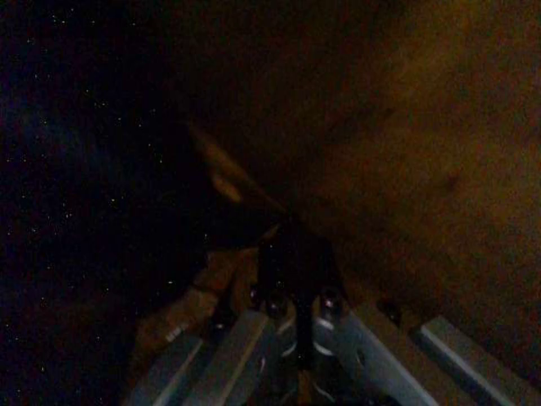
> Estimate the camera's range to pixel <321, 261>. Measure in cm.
11.3 centimeters
